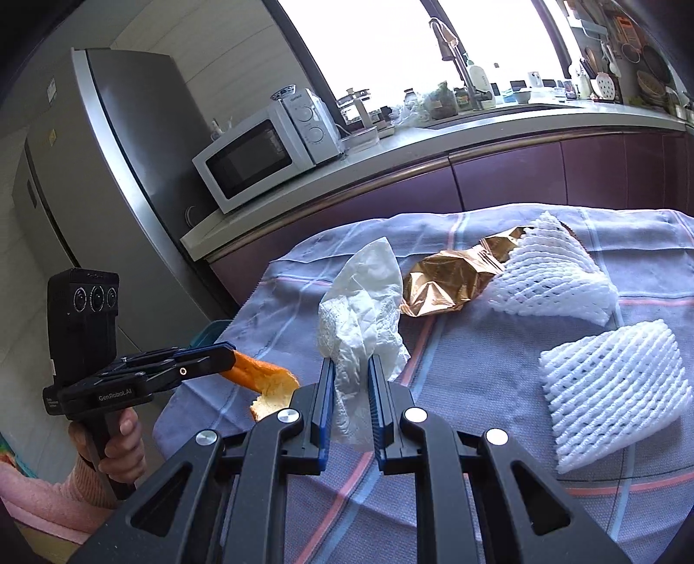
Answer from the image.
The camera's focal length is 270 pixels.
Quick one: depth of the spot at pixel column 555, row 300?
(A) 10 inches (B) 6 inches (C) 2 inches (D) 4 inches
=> B
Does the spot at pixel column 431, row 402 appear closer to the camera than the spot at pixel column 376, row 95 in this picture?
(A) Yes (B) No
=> A
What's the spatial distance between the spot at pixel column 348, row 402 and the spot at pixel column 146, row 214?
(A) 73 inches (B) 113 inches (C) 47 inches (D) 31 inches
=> D
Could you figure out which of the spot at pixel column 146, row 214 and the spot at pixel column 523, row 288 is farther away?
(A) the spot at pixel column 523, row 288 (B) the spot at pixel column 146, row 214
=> B
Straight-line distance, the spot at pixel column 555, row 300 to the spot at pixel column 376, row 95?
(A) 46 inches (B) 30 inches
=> A
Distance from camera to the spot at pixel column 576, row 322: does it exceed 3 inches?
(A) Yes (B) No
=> A
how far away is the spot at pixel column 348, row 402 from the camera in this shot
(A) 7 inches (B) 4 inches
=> B
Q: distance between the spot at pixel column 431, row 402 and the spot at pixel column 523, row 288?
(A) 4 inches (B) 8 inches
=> A
